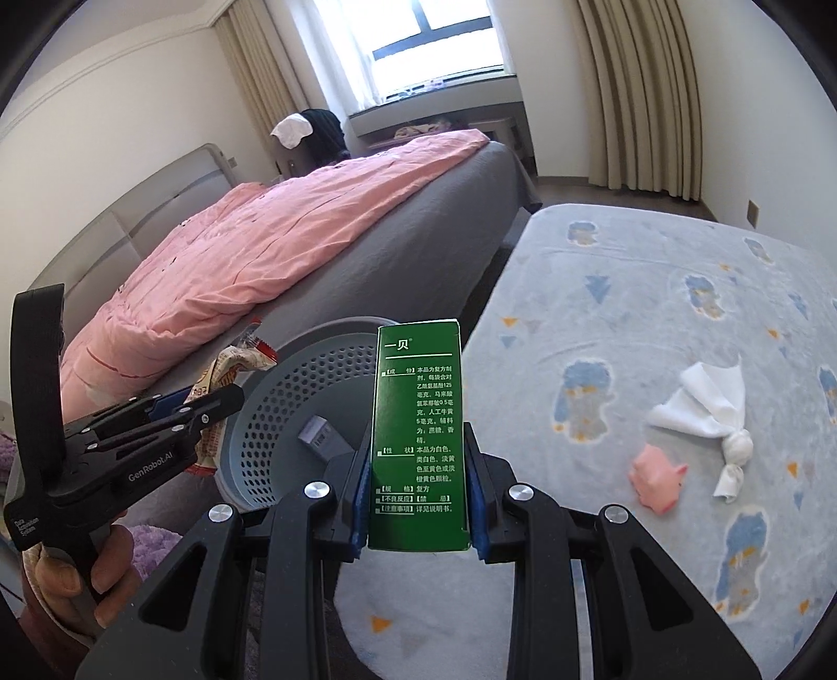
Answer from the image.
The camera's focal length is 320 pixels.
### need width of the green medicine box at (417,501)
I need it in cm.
2.8 cm

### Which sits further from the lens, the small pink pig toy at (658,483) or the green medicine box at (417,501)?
the small pink pig toy

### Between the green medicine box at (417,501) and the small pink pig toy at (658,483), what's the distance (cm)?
16.8 cm

